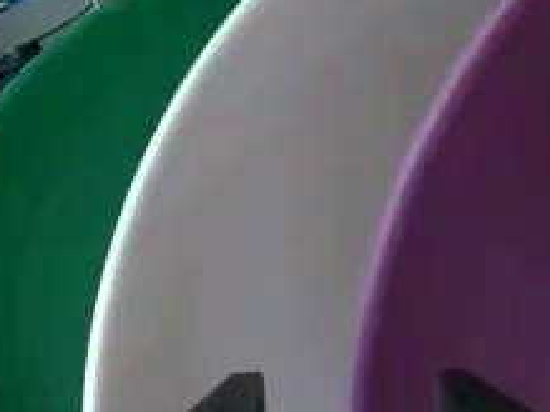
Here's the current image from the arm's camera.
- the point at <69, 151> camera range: 242 millimeters
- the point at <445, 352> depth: 124 millimeters
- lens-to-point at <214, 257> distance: 141 millimeters
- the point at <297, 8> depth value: 146 millimeters
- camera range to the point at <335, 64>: 149 millimeters
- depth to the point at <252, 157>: 143 millimeters
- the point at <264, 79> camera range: 144 millimeters
